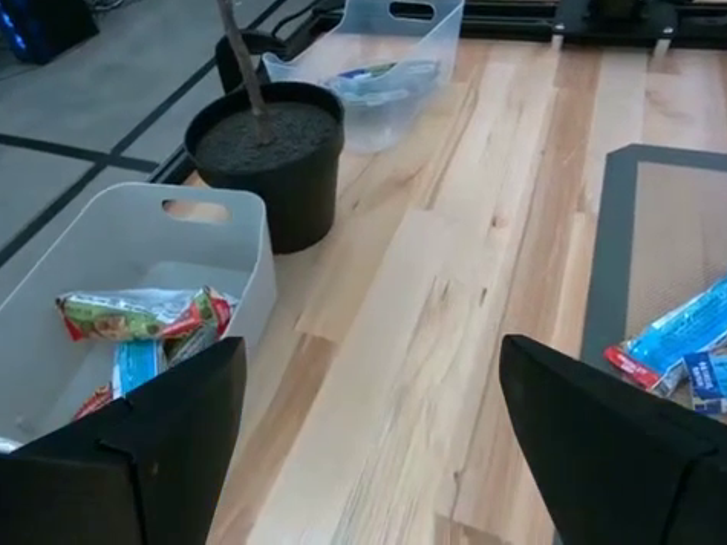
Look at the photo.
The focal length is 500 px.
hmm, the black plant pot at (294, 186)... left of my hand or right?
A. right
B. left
B
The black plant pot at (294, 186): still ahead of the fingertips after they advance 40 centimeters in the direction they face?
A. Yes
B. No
B
